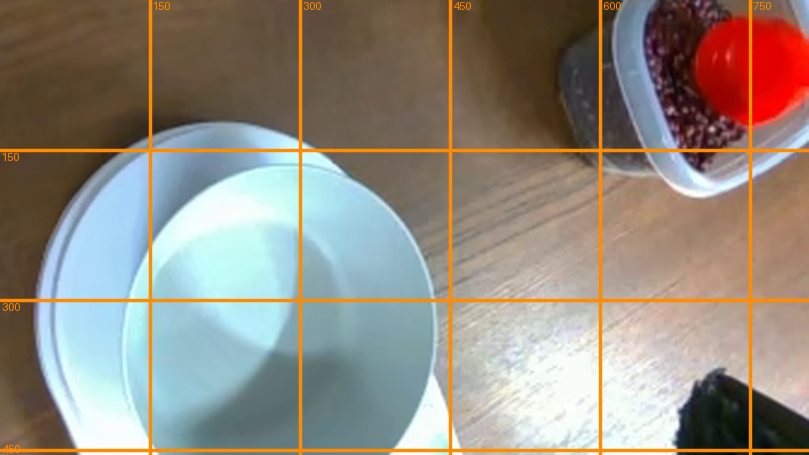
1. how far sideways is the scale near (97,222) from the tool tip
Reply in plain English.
I need to move sideways to line up with the scale near (97,222), and the move is 3.5 inches to the left.
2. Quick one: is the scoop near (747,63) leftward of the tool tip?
No
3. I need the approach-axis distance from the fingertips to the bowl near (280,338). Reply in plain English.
Along the tool axis, the bowl near (280,338) sits beyond the tool tip by 7.1 inches.
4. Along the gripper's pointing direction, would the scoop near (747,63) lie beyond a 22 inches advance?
No
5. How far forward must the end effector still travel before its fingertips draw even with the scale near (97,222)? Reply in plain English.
The forward offset of the scale near (97,222) from the gripper's fingertips along the tool axis is 7.0 inches.
